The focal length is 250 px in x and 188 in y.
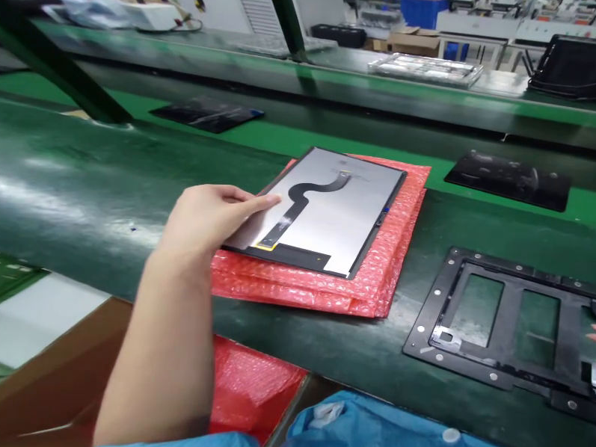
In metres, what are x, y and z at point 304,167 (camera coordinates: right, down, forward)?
(0.009, -0.099, 0.366)

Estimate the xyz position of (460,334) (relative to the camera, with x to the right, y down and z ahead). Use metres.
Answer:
(0.180, 0.177, 0.244)

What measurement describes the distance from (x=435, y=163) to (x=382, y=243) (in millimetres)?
320

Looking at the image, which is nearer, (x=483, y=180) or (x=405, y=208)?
(x=405, y=208)

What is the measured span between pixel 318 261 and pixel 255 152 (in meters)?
0.429

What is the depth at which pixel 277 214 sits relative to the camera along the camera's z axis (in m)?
0.328

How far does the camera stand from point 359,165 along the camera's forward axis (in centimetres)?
36.1

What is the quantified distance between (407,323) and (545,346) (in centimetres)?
16.9

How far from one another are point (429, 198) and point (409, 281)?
197 millimetres

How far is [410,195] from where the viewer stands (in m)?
0.321

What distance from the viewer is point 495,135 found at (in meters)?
0.498

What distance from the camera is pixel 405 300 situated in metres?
0.299

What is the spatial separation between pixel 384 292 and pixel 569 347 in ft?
0.782

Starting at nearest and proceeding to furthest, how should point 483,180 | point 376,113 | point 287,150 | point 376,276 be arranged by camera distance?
point 376,276, point 483,180, point 287,150, point 376,113

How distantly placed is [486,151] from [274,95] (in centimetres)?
66.0

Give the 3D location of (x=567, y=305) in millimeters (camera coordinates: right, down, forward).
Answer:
(326, 142, 209)

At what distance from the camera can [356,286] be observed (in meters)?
0.257

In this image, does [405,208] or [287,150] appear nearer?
[405,208]

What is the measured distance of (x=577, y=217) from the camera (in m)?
0.283

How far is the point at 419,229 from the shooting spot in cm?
36.0

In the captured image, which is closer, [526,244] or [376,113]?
[526,244]

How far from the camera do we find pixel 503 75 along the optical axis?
1.627 metres

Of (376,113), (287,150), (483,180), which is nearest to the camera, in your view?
(483,180)
